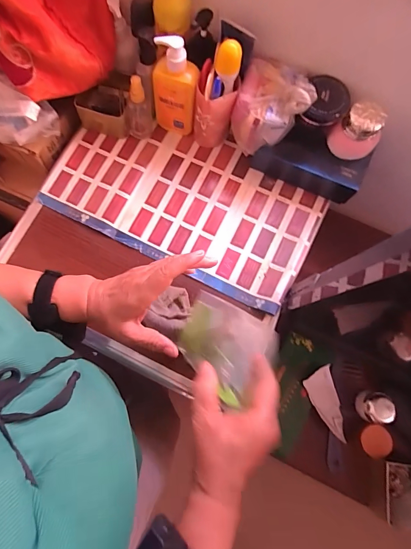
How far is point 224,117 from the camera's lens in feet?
1.824

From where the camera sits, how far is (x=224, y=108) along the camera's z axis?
0.533 meters

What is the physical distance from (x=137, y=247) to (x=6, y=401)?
0.397 metres

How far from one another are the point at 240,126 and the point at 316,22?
162 mm

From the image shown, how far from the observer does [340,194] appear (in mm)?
611

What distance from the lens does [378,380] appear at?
2.376ft

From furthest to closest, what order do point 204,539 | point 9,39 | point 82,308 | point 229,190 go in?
1. point 229,190
2. point 9,39
3. point 82,308
4. point 204,539

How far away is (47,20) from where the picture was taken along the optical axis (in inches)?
17.41

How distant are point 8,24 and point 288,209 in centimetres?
52.2

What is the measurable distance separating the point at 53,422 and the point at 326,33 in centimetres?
59.3

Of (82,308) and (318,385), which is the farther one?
(318,385)

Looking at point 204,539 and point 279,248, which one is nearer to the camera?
point 204,539

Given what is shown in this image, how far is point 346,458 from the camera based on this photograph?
671 millimetres

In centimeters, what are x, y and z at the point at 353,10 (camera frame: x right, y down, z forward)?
(18.4, -33.9, 44.9)

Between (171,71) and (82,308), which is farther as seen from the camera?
(171,71)

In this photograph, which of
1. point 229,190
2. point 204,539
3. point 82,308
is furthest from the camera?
point 229,190

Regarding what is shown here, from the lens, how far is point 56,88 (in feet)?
1.711

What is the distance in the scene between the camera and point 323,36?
0.503 m

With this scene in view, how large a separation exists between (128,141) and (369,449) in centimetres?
73.6

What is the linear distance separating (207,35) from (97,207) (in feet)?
1.059

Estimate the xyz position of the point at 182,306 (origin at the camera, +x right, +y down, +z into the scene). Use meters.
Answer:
(-0.043, 0.051, 0.536)

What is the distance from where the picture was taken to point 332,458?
2.220 feet

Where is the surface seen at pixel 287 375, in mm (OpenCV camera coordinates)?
(156, 202, 689)
